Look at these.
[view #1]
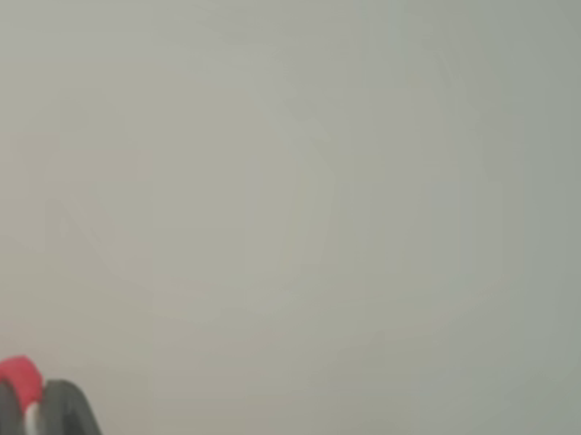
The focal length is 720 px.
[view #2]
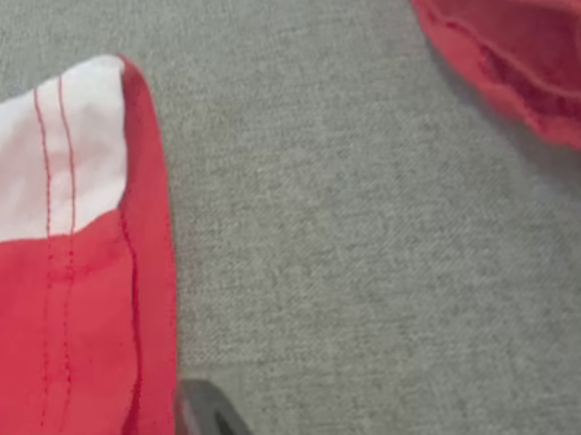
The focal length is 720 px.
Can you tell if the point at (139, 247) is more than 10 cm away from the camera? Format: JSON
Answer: {"answer": true}
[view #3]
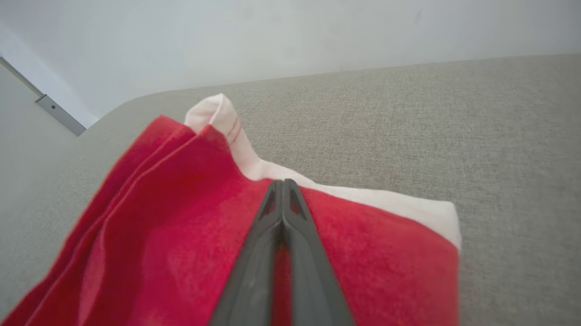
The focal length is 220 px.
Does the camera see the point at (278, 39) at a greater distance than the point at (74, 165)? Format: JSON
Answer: {"answer": true}
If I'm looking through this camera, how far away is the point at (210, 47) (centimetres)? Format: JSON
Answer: {"answer_cm": 45.9}
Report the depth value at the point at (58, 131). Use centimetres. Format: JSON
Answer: {"answer_cm": 78.9}
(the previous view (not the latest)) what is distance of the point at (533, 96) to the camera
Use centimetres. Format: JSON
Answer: {"answer_cm": 17.0}
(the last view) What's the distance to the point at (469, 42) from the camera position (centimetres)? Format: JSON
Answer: {"answer_cm": 31.2}
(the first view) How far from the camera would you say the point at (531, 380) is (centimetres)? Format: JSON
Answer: {"answer_cm": 31.6}
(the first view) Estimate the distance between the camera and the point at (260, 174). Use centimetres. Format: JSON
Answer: {"answer_cm": 31.0}
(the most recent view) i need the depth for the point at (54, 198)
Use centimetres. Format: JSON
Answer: {"answer_cm": 28.8}
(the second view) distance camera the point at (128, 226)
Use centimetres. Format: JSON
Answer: {"answer_cm": 16.0}
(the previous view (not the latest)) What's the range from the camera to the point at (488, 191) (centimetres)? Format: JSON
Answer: {"answer_cm": 16.4}
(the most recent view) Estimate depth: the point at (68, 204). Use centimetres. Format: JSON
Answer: {"answer_cm": 25.7}
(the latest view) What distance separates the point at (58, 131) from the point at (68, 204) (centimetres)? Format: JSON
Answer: {"answer_cm": 82.5}
